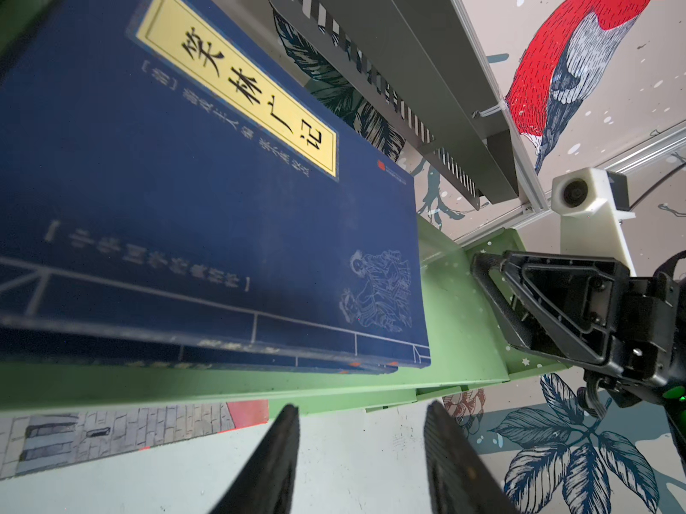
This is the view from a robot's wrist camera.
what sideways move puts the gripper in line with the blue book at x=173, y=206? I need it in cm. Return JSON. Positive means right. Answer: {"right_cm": -6}
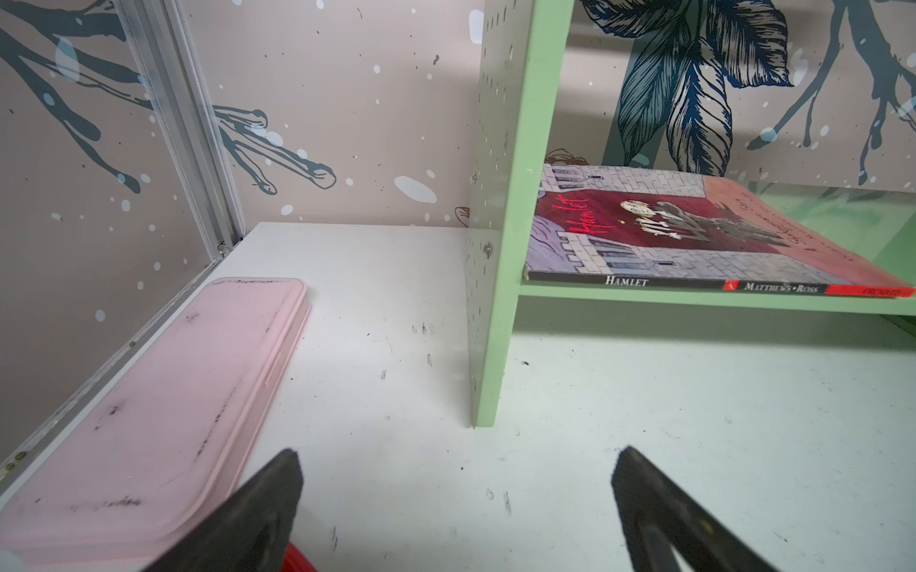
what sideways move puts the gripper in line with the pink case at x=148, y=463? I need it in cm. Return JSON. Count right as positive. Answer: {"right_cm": -16}
